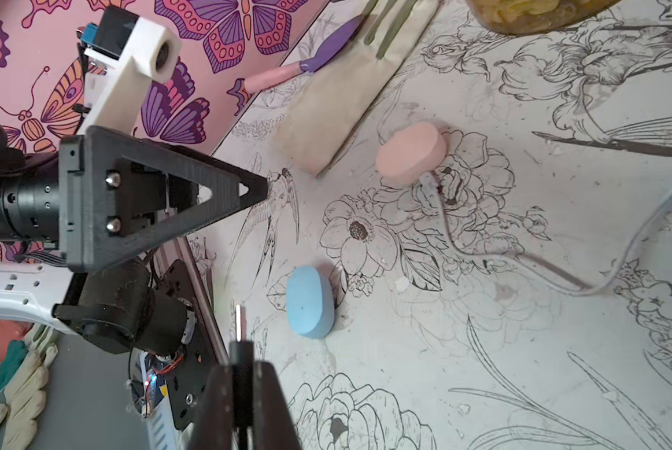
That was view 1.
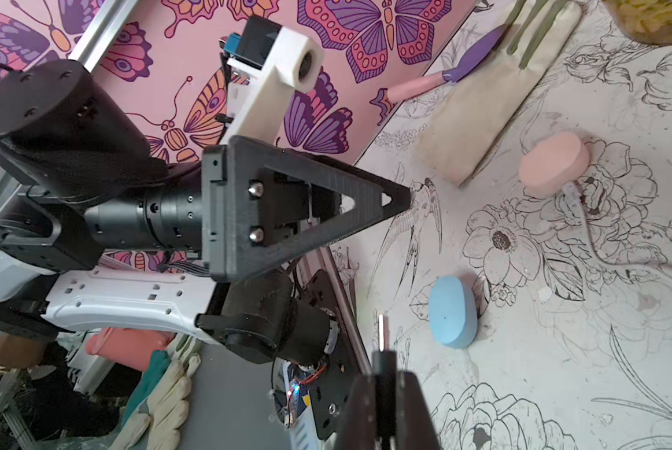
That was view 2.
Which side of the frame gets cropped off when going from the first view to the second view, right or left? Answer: right
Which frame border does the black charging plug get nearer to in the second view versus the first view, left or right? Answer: right
